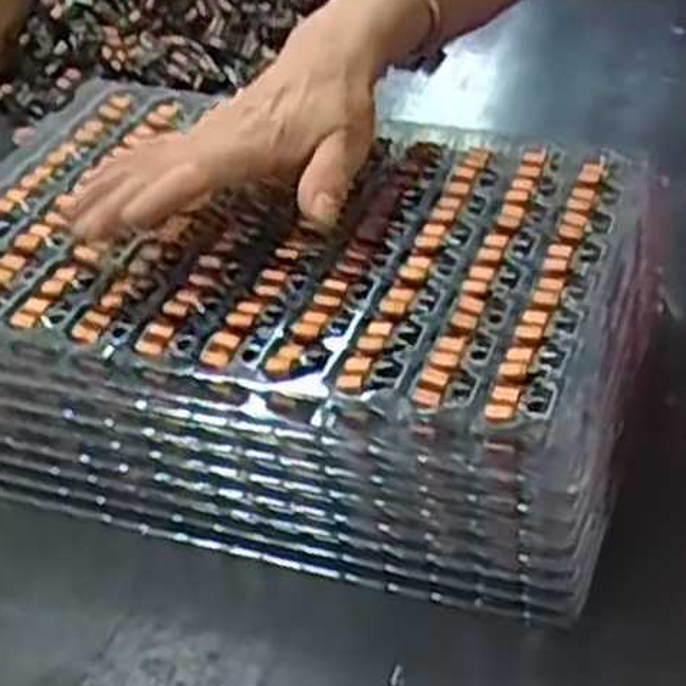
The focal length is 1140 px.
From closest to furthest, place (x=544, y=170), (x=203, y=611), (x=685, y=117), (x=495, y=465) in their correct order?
1. (x=495, y=465)
2. (x=203, y=611)
3. (x=544, y=170)
4. (x=685, y=117)

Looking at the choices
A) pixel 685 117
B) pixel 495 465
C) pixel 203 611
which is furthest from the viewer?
pixel 685 117

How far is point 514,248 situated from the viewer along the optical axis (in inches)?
20.80

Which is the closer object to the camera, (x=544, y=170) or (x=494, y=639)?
(x=494, y=639)

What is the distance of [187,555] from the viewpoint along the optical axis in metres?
0.518

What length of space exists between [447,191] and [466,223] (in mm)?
30

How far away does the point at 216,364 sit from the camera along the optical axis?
0.476 metres

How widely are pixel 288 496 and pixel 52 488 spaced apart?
0.124 metres

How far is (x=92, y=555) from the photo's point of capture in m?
0.522

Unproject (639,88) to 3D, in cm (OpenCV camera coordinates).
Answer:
(22.5, -19.3, 86.2)

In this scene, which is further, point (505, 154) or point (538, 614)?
point (505, 154)

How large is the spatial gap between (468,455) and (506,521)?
31mm

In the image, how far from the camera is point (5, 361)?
50.0 centimetres

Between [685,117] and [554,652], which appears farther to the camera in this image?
[685,117]

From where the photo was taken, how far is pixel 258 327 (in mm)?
491

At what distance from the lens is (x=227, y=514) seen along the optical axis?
502 millimetres

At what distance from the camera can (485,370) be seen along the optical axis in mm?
462

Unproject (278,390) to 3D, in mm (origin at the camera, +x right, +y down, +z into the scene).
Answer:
(-26, 19, 458)

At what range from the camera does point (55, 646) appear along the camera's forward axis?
1.575ft

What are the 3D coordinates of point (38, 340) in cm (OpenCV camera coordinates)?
(-13.0, -0.1, 49.2)

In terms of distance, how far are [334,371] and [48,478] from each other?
15.8 centimetres

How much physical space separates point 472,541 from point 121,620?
6.14 inches

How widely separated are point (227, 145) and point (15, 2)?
489mm
